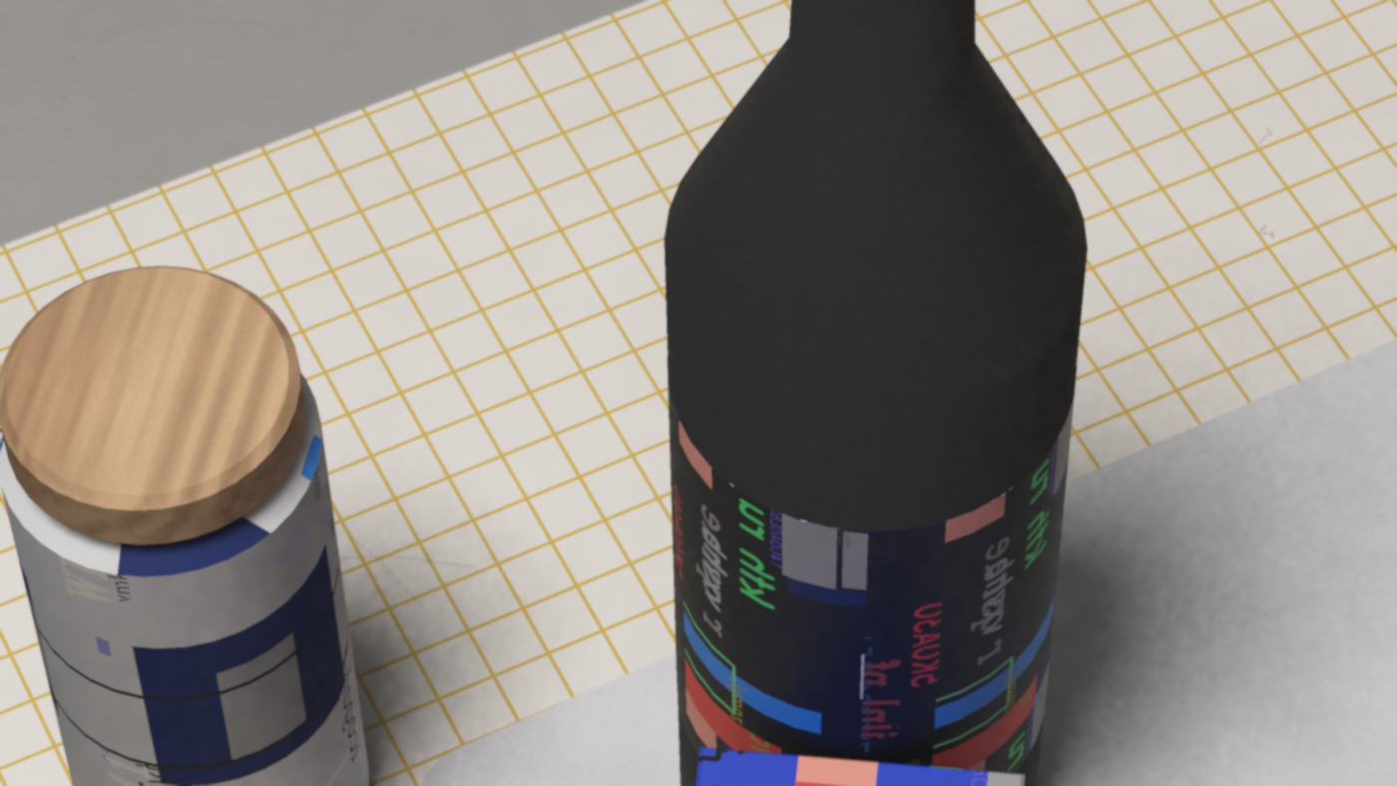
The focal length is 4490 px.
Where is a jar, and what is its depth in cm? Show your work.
Pixel: (179, 537)
Endpoints: (18, 558), (333, 515)
Size in the image = √((333 - 18)² + (558 - 515)²) = 318 px
Physical size ≈ 6.0 cm
Distance from the camera = focal length × physical size / size in the image = 4490 × 6.0 / 318 = 84.7 cm
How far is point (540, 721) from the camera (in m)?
0.965
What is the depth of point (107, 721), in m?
0.877
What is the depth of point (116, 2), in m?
2.312
